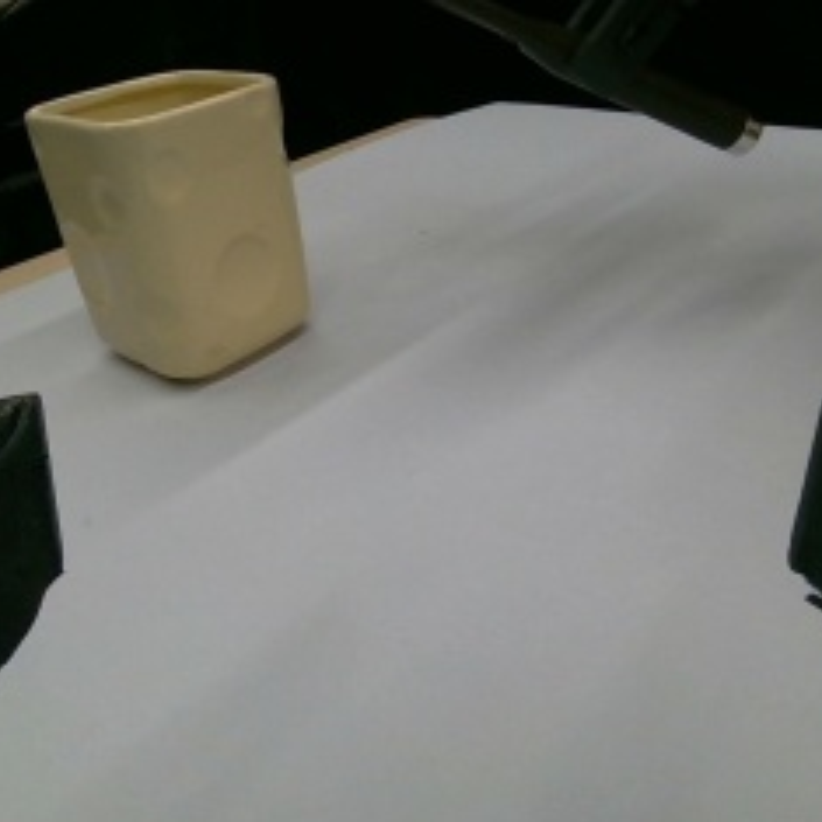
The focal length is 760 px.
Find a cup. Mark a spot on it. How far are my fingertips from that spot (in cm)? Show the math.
Where the fingertips would meet: at (439, 433), depth ≈ 11.2 cm
Cup: at (155, 148), depth ≈ 26.9 cm
Forward = object depth - fingertip depth = 26.9 - 11.2 = 15.7 cm
Right of the fingertips ≈ -8.6 cm
Down from the fingertips ≈ -9.8 cm
Straight-line distance = sqrt(forward^2 + right^2 + down^2) = sqrt(15.7^2 + (-8.6)^2 + (-9.8)^2) = 20.4 cm
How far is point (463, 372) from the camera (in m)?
0.317
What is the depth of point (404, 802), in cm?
16.8
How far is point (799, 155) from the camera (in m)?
0.514
